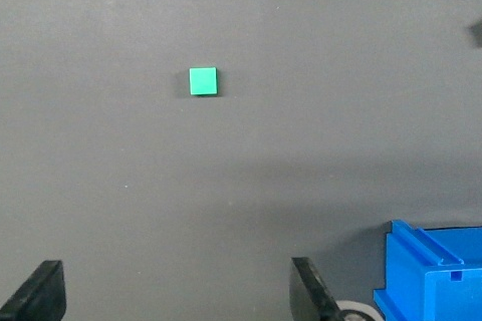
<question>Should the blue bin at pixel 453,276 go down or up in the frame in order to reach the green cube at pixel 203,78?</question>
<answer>up</answer>
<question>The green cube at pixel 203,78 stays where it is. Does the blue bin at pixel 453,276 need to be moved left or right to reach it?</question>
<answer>left</answer>
